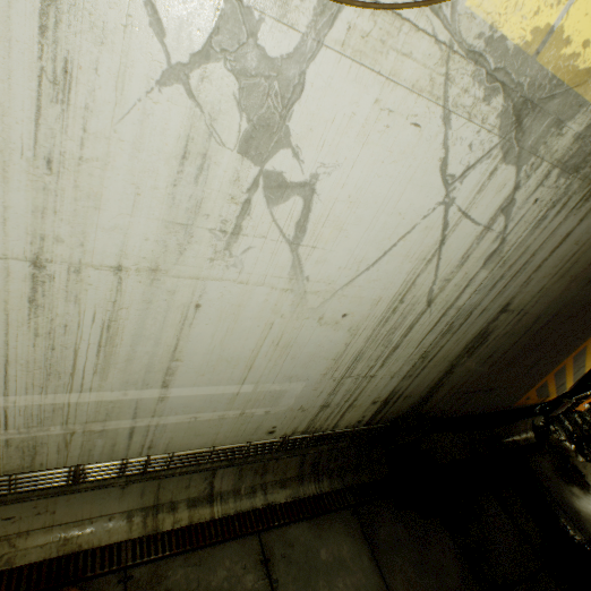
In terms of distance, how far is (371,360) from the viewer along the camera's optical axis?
13.7 ft

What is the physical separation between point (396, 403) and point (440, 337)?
53.1 inches

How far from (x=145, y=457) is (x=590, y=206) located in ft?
17.2

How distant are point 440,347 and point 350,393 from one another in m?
1.27

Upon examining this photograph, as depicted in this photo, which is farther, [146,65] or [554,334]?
[554,334]

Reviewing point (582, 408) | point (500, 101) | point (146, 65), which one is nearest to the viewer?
point (146, 65)

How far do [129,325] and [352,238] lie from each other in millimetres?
1780

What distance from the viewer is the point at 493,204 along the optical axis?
10.3ft

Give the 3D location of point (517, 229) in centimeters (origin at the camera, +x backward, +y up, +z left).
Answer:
(-351, 65, -216)

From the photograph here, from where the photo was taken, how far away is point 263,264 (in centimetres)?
267

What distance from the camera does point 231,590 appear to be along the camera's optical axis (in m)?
4.09

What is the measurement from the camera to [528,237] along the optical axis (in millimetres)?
3661

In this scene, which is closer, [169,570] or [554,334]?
[169,570]

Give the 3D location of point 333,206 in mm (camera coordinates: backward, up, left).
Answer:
(-2544, 637, -268)

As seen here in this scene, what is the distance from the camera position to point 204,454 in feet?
13.7

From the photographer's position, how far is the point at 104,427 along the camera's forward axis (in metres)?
3.28

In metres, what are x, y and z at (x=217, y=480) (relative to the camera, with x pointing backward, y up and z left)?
(-4.68, -2.31, 0.98)

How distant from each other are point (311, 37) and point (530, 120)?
1886mm

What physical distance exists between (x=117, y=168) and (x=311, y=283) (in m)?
1.66

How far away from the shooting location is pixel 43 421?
116 inches

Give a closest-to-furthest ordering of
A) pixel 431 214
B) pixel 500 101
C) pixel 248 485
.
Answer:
pixel 500 101, pixel 431 214, pixel 248 485

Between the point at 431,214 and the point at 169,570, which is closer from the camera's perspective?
the point at 431,214

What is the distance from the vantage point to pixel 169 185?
80.0 inches
